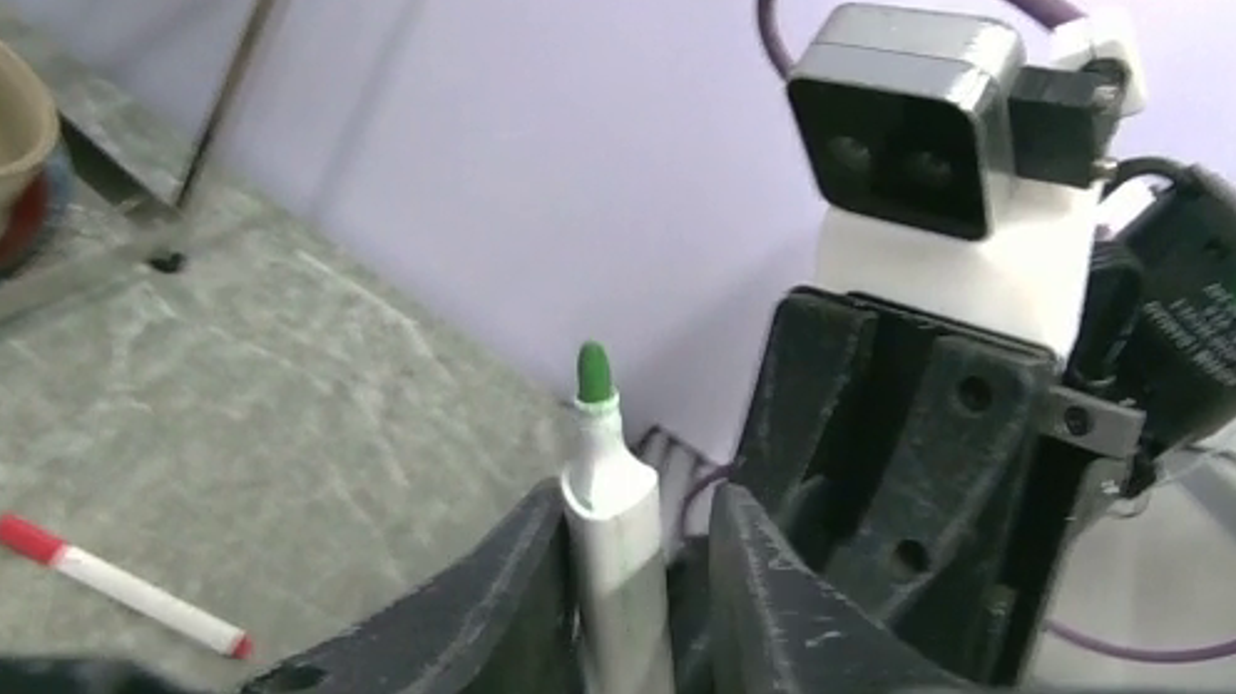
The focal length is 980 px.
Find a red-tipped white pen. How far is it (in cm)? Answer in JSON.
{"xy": [28, 541], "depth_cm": 43.4}
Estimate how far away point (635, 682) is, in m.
0.145
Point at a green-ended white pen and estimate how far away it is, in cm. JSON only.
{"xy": [608, 486], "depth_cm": 13.4}
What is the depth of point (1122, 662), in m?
0.981
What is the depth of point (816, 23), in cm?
68.9
